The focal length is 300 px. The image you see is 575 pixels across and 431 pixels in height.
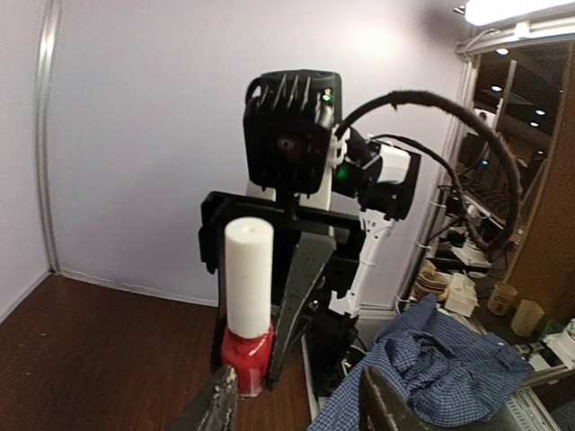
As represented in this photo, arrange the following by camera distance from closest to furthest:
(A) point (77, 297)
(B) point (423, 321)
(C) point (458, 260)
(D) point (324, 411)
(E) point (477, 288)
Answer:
1. (D) point (324, 411)
2. (A) point (77, 297)
3. (B) point (423, 321)
4. (C) point (458, 260)
5. (E) point (477, 288)

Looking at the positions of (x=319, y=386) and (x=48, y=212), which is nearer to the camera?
(x=319, y=386)

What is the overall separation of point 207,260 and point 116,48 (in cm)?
64.2

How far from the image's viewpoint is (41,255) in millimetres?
643

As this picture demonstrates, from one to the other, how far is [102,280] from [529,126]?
14.412ft

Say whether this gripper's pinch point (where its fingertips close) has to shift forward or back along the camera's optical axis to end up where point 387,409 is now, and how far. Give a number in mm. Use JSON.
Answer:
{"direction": "back", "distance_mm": 29}

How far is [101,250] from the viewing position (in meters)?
0.69

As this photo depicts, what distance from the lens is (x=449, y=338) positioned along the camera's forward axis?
2.284 feet

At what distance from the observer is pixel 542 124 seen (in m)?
2.73

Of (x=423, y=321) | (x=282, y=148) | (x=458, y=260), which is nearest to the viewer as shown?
(x=282, y=148)

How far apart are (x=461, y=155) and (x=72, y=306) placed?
1.01 meters

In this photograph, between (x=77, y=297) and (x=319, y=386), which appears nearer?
(x=319, y=386)

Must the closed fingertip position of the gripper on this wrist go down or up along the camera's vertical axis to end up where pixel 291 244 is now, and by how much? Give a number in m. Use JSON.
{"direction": "up", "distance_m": 0.042}

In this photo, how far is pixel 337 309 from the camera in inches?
20.33

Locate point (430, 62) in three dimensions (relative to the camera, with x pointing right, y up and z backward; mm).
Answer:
(311, 374, -584)

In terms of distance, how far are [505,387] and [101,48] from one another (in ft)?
4.01

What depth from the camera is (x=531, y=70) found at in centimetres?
254.4

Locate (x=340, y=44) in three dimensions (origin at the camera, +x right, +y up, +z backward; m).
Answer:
(0.094, 0.384, -0.564)

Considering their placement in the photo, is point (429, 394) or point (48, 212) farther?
point (48, 212)

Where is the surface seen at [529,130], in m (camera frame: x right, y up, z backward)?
(2.992, 1.203, -2.954)

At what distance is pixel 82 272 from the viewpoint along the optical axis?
2.313ft

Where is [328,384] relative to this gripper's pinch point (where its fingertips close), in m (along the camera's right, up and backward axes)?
(0.062, -0.256, -0.435)

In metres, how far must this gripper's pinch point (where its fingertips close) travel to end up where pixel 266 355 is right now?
0.03

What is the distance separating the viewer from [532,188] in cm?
232.5

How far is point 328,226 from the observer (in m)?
0.17

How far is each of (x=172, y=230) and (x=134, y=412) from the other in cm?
42.2

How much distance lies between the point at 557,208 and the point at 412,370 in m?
2.43
